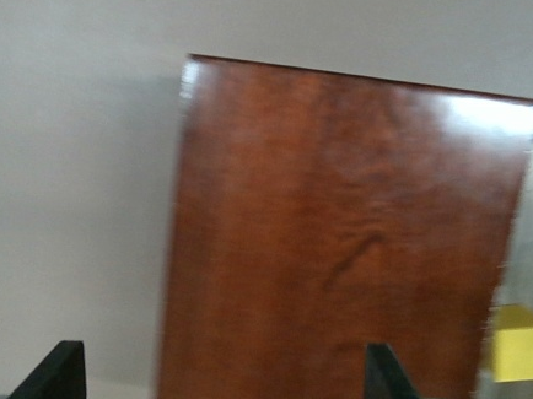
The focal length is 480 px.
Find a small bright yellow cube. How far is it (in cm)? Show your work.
Pixel: (525, 337)
Edge pixels: (523, 307), (523, 379)
Span in the image = 379 - 307 = 72 px
True span ~ 6.5 cm
Distance from the camera = focal length * true span / span in the image = 480 * 6.5 / 72 = 43.3 cm
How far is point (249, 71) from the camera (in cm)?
34.7
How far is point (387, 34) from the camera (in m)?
0.538
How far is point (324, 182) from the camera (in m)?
0.355
